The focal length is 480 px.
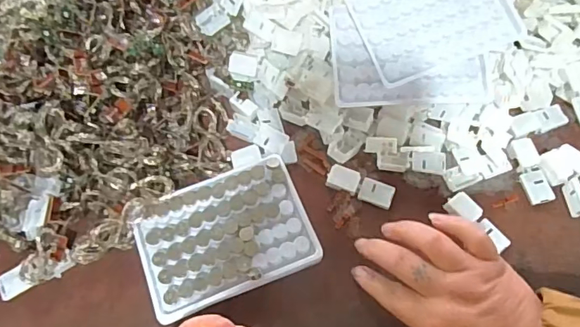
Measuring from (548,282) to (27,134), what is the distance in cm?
42.3

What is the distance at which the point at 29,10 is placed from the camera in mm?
388

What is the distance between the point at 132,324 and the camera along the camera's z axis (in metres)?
0.362

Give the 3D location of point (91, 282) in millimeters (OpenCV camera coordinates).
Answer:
(-156, 93, 377)

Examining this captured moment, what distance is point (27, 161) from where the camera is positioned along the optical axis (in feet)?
1.256

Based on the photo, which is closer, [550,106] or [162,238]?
[162,238]

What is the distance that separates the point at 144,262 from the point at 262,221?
0.095 metres

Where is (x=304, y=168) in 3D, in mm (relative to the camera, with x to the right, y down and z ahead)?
(12, 5, 411)

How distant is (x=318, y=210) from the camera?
0.394 metres

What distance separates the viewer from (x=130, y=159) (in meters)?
0.387

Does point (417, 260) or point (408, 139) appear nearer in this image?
point (417, 260)

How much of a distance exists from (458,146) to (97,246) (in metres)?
0.303

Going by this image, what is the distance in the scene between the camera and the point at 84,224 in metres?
0.391

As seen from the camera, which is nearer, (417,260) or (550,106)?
(417,260)

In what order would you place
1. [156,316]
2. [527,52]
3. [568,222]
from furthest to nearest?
1. [527,52]
2. [568,222]
3. [156,316]

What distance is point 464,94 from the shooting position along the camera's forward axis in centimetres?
40.5

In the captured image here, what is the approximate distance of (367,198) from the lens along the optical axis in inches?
15.48

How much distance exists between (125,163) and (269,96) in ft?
0.452

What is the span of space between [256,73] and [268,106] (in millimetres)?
31

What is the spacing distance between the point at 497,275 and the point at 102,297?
290 millimetres

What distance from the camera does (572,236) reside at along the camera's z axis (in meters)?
0.385

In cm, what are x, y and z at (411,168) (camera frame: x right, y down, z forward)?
(10.1, 0.4, 39.9)

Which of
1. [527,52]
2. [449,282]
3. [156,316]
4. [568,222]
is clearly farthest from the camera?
[527,52]
